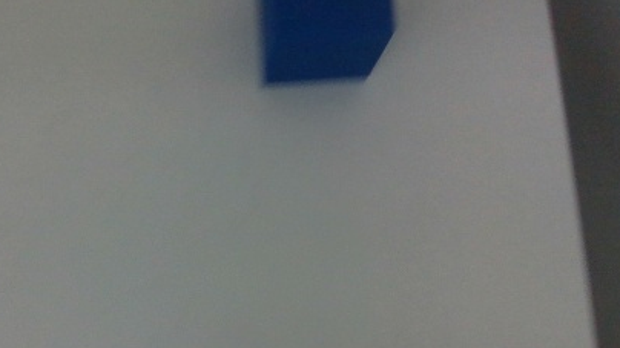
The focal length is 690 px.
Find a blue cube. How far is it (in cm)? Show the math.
Position in the image: (326, 29)
Edge pixels: (263, 39), (392, 32)
Apparent span = sqrt((392 - 263)**2 + (39 - 32)**2) = 129 px
True span ~ 5.0 cm
Distance = focal length * true span / apparent span = 690 * 5.0 / 129 = 26.7 cm
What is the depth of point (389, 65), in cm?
32.9
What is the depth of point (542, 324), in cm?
32.9
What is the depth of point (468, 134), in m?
0.330
